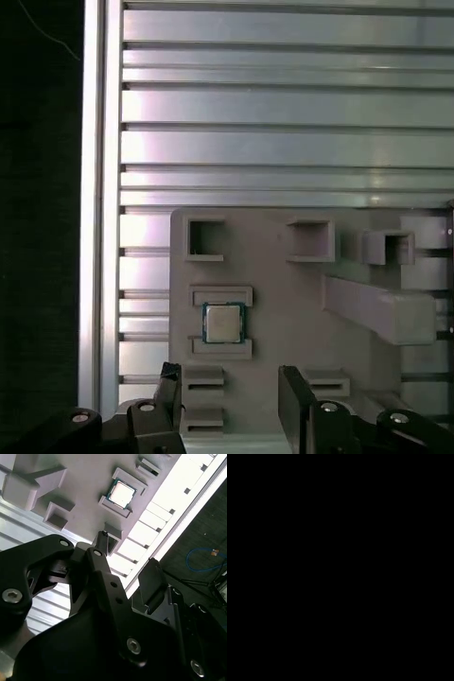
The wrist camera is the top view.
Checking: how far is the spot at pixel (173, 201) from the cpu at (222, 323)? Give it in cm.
12.2
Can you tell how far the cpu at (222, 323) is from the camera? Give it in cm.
33.2
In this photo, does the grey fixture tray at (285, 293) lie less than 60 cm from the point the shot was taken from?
yes
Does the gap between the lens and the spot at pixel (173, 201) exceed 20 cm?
yes
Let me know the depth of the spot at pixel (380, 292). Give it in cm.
23.2
